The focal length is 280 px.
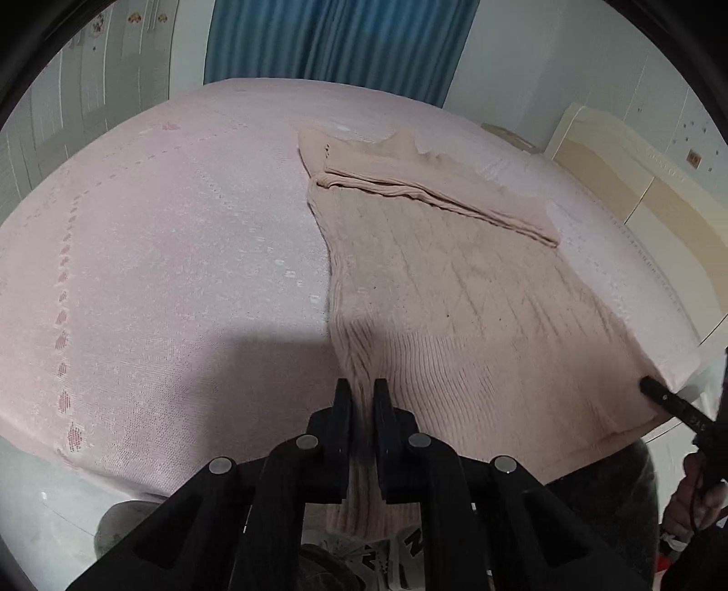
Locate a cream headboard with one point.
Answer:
(637, 181)

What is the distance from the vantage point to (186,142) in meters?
0.334

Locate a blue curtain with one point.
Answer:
(341, 41)

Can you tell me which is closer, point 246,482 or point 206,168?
point 246,482

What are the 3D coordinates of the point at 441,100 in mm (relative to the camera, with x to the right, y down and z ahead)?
(631, -1676, 1652)

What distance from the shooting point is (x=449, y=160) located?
435 millimetres

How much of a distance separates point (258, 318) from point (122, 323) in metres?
0.099

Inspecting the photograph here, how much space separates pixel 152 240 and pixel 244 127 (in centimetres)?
36.8

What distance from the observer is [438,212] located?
29.8cm

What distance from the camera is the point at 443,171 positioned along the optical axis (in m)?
0.371

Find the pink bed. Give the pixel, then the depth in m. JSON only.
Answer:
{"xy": [159, 227], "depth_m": 0.198}

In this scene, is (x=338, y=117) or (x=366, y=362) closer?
(x=366, y=362)

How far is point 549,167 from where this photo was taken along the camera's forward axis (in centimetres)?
107.7

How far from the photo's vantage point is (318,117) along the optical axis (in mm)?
517

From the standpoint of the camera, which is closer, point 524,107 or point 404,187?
point 404,187

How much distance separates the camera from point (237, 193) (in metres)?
0.252

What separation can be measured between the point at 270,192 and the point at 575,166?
1.924 m

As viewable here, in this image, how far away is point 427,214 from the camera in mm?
286

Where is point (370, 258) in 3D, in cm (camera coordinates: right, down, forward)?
(0.7, -4.3, 21.5)

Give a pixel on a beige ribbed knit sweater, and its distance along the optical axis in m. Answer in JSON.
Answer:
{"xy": [455, 296], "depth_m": 0.210}

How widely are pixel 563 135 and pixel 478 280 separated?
6.669 feet
